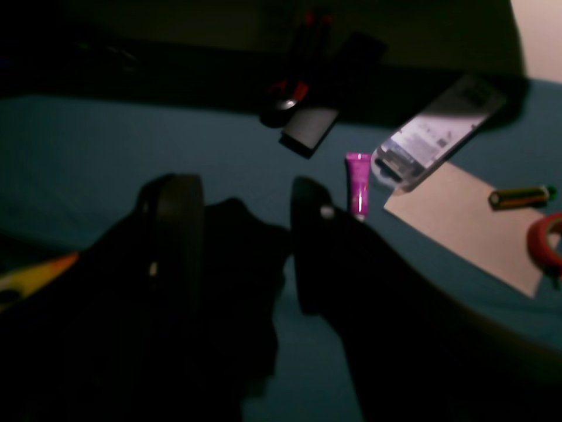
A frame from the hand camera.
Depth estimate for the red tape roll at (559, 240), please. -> 30.2 cm.
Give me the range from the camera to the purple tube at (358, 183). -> 30.5 cm.
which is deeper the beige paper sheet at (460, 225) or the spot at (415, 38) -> The spot at (415, 38).
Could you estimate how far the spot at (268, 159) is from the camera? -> 32.1 cm.
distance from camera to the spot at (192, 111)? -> 33.4 cm.
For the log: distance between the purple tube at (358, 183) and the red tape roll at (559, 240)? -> 17.6 cm.
